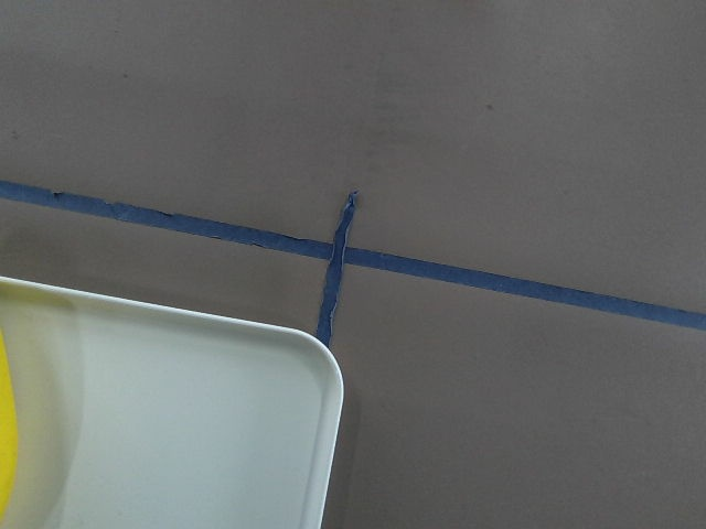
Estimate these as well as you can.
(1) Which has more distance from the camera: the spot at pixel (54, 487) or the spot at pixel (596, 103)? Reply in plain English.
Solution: The spot at pixel (596, 103) is the farther one.
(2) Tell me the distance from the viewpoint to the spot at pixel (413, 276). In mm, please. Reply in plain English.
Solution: Maybe 308 millimetres.
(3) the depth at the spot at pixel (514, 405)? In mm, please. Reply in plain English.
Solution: It's roughly 304 millimetres from the lens.
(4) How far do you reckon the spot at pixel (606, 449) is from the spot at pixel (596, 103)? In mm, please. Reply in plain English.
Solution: About 217 millimetres, straight-line.
